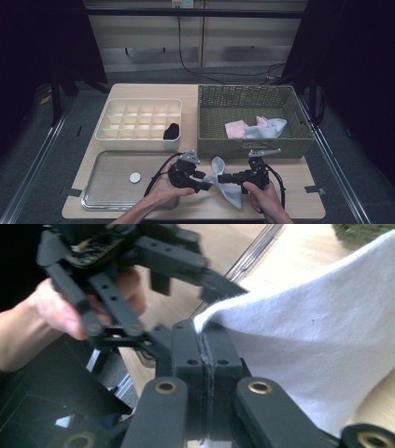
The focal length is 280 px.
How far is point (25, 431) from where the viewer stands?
0.466m

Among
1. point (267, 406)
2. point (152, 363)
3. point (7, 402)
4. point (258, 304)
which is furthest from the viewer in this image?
point (7, 402)

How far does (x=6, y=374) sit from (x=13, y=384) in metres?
0.020

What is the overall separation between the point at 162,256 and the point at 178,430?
0.459ft

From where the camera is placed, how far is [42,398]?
17.66 inches

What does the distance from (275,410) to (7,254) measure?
1.281 metres

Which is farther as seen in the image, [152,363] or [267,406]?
[152,363]

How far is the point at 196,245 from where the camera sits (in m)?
0.185

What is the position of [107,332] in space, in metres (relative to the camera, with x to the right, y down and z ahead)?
(-0.050, -0.002, 0.151)

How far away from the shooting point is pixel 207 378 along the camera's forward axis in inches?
3.25

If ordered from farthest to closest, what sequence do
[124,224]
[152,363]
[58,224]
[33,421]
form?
[33,421] > [152,363] > [124,224] > [58,224]

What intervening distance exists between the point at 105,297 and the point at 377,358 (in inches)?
5.26

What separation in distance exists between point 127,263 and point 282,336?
0.400 ft

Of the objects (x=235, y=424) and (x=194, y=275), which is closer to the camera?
(x=235, y=424)

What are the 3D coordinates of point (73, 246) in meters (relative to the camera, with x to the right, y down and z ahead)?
(-0.077, -0.056, 0.164)

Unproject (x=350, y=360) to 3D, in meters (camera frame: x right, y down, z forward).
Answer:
(0.058, 0.009, 0.111)

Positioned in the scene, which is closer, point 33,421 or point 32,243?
point 33,421

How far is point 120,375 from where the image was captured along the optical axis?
1.469 m

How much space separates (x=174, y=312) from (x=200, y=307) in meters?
0.038

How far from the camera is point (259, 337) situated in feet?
0.347

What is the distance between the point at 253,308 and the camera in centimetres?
9.8

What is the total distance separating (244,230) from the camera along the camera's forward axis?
0.277 m

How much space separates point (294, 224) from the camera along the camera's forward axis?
9.25 inches
